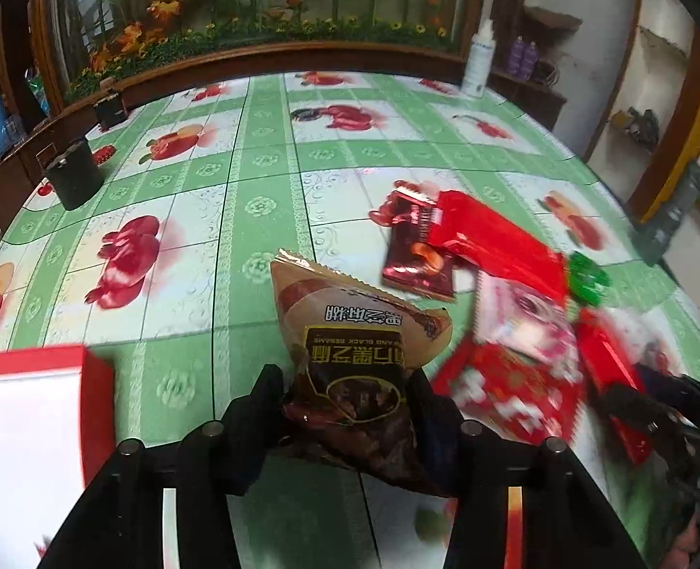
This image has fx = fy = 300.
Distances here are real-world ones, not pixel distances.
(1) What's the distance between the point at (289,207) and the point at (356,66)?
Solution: Around 109.8 centimeters.
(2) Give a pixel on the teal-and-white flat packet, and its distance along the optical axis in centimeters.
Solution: I can't tell, because I don't see any teal-and-white flat packet.
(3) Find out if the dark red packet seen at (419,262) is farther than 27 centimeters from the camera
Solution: No
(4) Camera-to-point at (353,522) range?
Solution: It's roughly 9.5 centimeters from the lens.
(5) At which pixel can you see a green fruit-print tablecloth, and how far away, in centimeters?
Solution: (259,170), 23.3 centimeters
